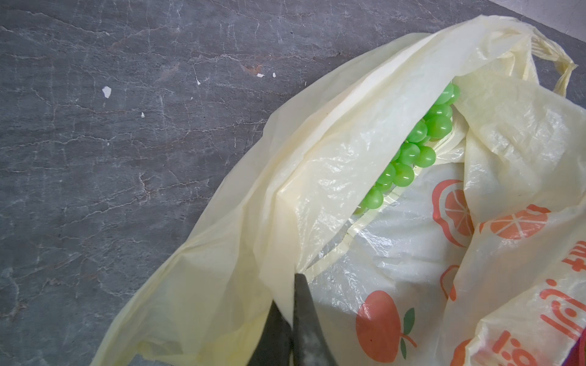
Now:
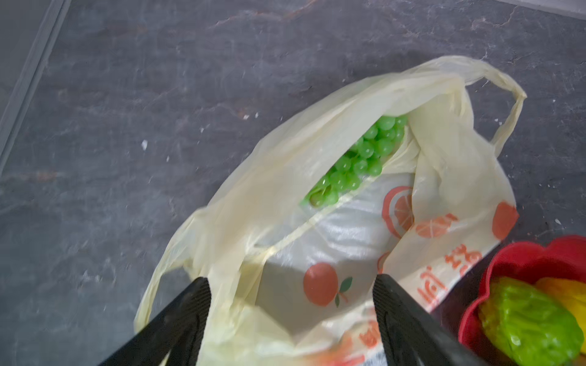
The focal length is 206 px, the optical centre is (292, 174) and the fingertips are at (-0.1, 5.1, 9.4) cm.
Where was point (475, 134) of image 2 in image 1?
[560, 100]
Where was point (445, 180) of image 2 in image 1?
[511, 165]
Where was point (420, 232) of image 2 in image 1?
[501, 232]
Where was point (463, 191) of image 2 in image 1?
[541, 175]
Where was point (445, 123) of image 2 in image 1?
[511, 91]
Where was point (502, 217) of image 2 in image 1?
out of view
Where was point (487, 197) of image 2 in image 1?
[584, 178]
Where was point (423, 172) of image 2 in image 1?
[475, 159]
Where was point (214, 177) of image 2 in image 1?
[213, 147]
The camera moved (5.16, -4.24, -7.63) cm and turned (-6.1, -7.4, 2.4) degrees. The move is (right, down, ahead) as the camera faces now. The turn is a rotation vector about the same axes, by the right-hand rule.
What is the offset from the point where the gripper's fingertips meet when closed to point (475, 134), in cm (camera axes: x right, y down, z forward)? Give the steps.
In image 1: (560, 100)
Lens distortion: small
Without the rotation = (560, 100) rotated by (6.1, 7.4, -2.4) degrees = (662, 39)
Disparity in x = 662 - 475 = 187 px
Pixels from centre = 662 - 292 = 370 px
Depth = (focal length · move right - pixels from centre · move ahead) / disparity = (206 · 5.16 - 370 · (-7.63)) / 187 = (1062.96 - (-2823.1)) / 187 = 3886.06 / 187 = 20.8 cm
Right of the camera ≈ 18.5 cm
Down from the camera ≈ -3.8 cm
From the fingertips = (right, down, depth) - fingertips = (18.5, -3.8, 20.8) - (-0.1, 5.1, 9.4) = (18.6, -8.9, 11.4) cm
Between the fingers? no
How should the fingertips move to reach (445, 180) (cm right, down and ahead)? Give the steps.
In image 1: (511, 165)
Lens distortion: small
Without the rotation = (511, 165) rotated by (6.1, 7.4, -2.4) degrees = (580, 128)
Disparity in x = 580 - 445 = 135 px
Pixels from centre = 580 - 292 = 288 px
Depth = (focal length · move right - pixels from centre · move ahead) / disparity = (206 · 5.16 - 288 · (-7.63)) / 135 = (1062.96 - (-2197.44)) / 135 = 3260.4 / 135 = 24.2 cm
Right of the camera = (x - centre x) · depth / focal length = (445 - 292) · 24.2 / 206 = 18.0 cm
Down from the camera = (y - centre y) · depth / focal length = (180 - 174) · 24.2 / 206 = 0.7 cm
From the fingertips = (right, down, depth) - fingertips = (18.0, 0.7, 24.2) - (-0.1, 5.1, 9.4) = (18.1, -4.4, 14.8) cm
Between the fingers? no
